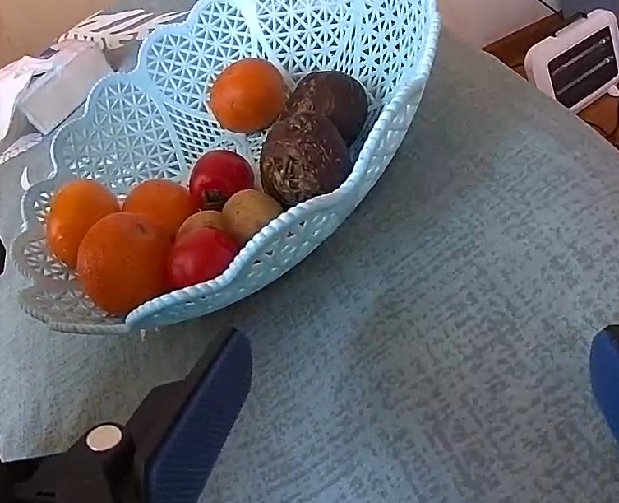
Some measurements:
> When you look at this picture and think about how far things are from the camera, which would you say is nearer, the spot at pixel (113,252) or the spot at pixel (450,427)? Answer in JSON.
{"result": "spot at pixel (450,427)"}
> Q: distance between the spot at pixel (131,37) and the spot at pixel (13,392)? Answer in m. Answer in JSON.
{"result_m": 0.398}
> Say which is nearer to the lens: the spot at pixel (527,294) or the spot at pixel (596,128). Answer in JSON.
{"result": "spot at pixel (527,294)"}
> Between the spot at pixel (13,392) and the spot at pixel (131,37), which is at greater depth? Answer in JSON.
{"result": "spot at pixel (131,37)"}
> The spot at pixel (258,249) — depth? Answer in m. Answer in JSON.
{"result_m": 0.124}
